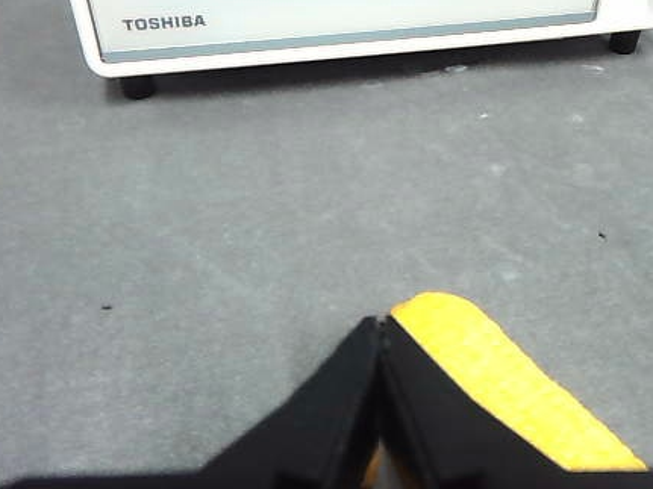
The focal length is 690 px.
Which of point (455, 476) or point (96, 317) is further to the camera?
point (96, 317)

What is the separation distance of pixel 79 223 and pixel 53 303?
0.051 meters

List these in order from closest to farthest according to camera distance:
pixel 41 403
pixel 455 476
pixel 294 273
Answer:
pixel 455 476 → pixel 41 403 → pixel 294 273

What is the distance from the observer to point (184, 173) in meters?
0.356

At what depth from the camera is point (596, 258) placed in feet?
0.991

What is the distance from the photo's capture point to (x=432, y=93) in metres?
0.414

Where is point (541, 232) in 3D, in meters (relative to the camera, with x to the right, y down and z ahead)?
(0.100, -0.006, 0.315)

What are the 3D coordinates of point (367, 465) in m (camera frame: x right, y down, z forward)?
(0.007, 0.035, 0.111)

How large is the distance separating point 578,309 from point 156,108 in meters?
0.261

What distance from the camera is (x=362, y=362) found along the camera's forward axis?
109mm

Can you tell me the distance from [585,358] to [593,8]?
24.6 cm

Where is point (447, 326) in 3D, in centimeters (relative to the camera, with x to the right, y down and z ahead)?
(3.9, 2.7, 22.3)

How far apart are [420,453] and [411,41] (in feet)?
1.135

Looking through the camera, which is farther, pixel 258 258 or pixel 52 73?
pixel 52 73

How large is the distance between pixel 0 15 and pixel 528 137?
1.261 feet

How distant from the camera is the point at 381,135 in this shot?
14.96 inches

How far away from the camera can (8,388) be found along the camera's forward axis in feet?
0.856

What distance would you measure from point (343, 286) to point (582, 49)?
27.9 centimetres

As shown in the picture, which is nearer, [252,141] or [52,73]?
[252,141]

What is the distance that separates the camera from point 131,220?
0.329 m

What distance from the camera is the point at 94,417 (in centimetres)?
25.1

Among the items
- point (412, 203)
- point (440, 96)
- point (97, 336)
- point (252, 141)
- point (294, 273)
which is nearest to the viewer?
point (97, 336)

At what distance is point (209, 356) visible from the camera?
0.268 metres
